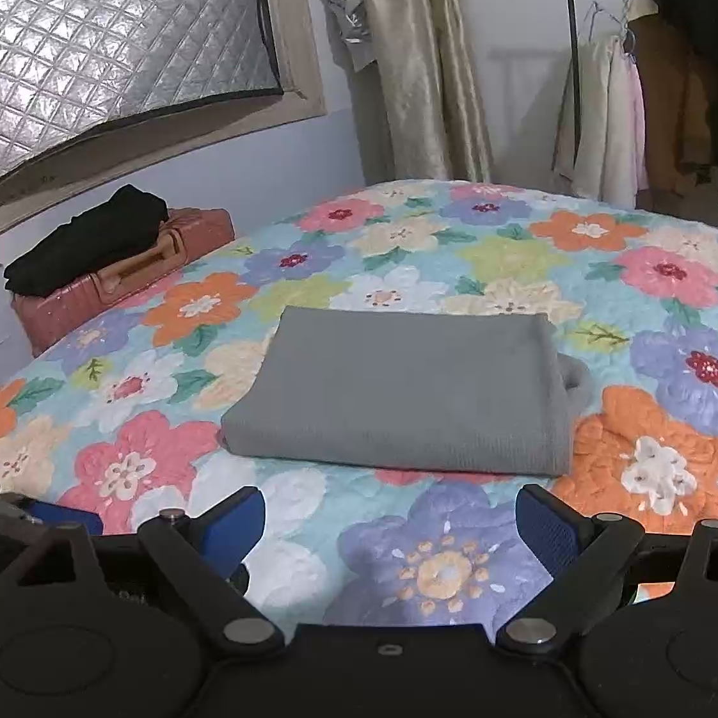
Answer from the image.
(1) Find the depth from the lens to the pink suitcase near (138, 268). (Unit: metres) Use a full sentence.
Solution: Seen from the camera, the pink suitcase near (138, 268) lies at a depth of 0.706 metres.
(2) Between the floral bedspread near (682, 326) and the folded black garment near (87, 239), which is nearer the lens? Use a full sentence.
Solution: Between the folded black garment near (87, 239) and the floral bedspread near (682, 326), the one closer to the camera is the floral bedspread.
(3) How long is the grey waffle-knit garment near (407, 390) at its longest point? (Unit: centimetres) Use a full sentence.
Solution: The object referred to as the grey waffle-knit garment near (407, 390) is roughly 28.4 centimetres long.
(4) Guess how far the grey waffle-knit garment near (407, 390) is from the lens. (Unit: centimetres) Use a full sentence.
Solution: From the lens, the grey waffle-knit garment near (407, 390) is about 38.0 centimetres away.
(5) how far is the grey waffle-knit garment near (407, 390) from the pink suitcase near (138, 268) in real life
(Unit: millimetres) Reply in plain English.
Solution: Straight-line distance, the pink suitcase near (138, 268) to the grey waffle-knit garment near (407, 390): 578 millimetres.
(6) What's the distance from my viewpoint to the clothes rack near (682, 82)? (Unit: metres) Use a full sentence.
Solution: From the lens, the clothes rack near (682, 82) is about 0.767 metres away.
